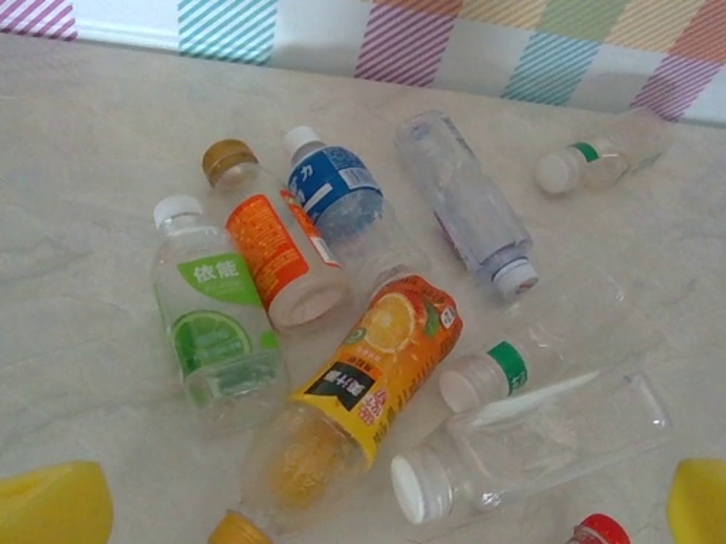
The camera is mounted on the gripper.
(1) Which lies at a shorter distance from the camera: the white cap at (422, 489) or the point at (215, 256)?
Solution: The white cap at (422, 489)
(2) Distance from camera: which is greater, the lime-label bottle at (215, 314) or the blue-label bottle at (343, 200)?
Solution: The blue-label bottle
(3) Could you estimate how far the orange juice bottle at (363, 392) is from the camera?
Solution: 31.7 cm
(4) Estimate the camera's range to the point at (671, 164).
Solution: 63.8 cm
(5) Let me know the depth of the orange-label bottle at (272, 243).
Solution: 36.4 cm
(6) Figure out whether the point at (237, 2) or the point at (174, 433) is nearer the camera.
Solution: The point at (174, 433)
(7) closer to camera: the point at (185, 370) or the point at (168, 352)?
Solution: The point at (185, 370)
(8) Is distance camera to the point at (357, 432) smaller than 20 cm?
Solution: No
